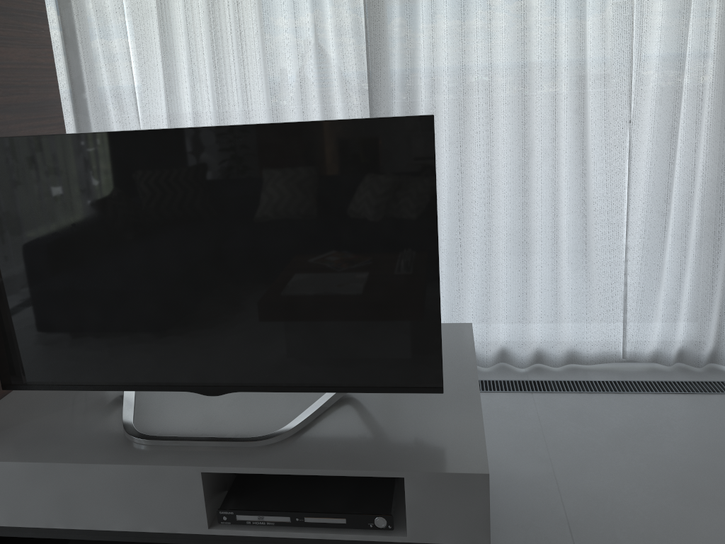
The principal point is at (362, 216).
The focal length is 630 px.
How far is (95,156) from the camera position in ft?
5.14

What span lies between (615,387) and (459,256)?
2.88ft

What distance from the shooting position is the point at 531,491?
2091mm

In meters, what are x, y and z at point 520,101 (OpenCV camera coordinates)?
(0.67, -0.49, 2.65)

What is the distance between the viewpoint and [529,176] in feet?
8.94

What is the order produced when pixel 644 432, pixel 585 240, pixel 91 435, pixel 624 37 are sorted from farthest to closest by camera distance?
pixel 585 240
pixel 624 37
pixel 644 432
pixel 91 435

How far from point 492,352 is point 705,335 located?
3.07 feet

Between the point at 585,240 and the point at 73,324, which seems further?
the point at 585,240

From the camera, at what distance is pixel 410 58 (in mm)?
2651

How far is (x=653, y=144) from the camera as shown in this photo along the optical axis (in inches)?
106

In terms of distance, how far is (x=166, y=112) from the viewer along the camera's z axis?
2.96 metres

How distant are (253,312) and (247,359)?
0.13 metres

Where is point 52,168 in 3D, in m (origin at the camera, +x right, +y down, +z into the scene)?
(-0.79, -0.12, 1.59)

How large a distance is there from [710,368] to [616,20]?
1.61 m

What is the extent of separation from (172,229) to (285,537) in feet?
2.62

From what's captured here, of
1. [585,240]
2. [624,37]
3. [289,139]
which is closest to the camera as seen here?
[289,139]

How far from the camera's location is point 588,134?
2.69 metres

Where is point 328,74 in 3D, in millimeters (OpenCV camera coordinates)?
(-152, -630, 2775)

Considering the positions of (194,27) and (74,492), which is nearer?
(74,492)

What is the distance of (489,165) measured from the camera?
275cm

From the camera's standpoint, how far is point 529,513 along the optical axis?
199cm

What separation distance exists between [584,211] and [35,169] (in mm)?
2120

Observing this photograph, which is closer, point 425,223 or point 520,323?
point 425,223
